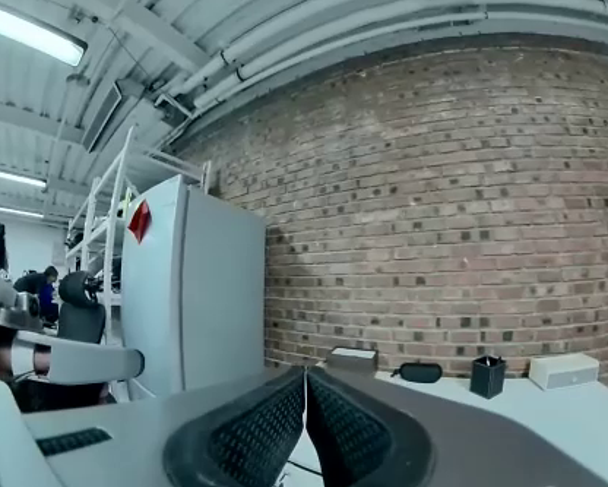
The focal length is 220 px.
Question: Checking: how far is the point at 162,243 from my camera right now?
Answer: 0.718 meters.

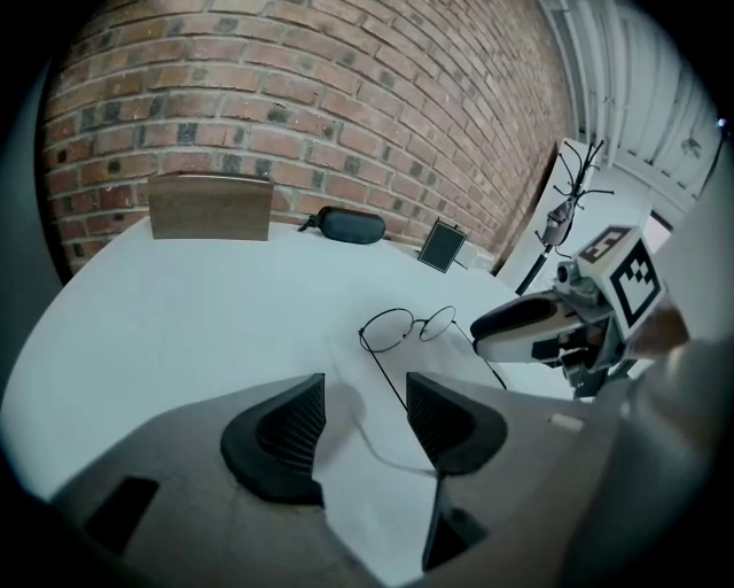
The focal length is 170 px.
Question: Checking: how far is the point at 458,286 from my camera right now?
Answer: 0.416 meters.

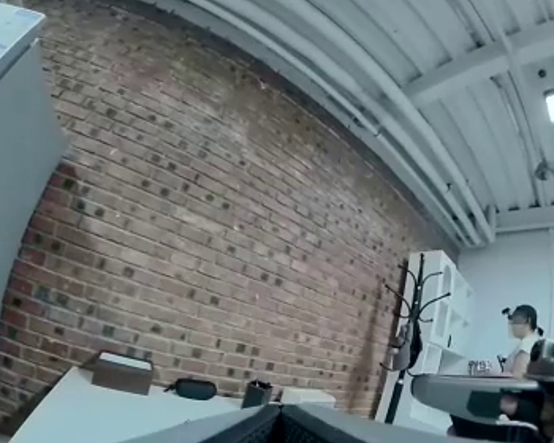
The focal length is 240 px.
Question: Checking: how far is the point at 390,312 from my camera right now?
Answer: 1.565 meters.

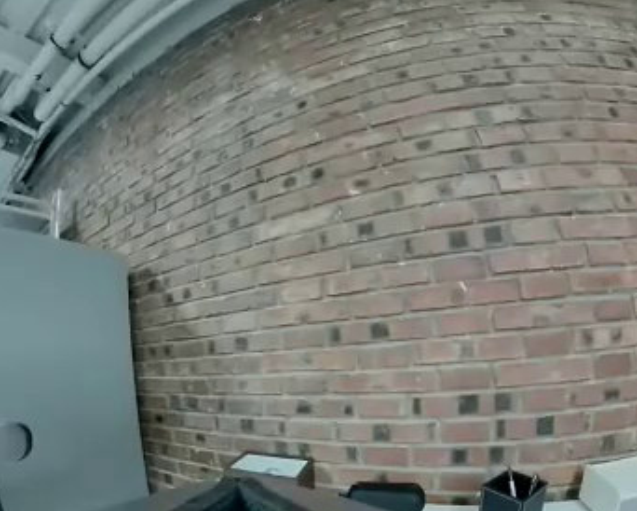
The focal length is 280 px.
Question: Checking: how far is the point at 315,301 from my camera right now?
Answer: 0.690 meters.

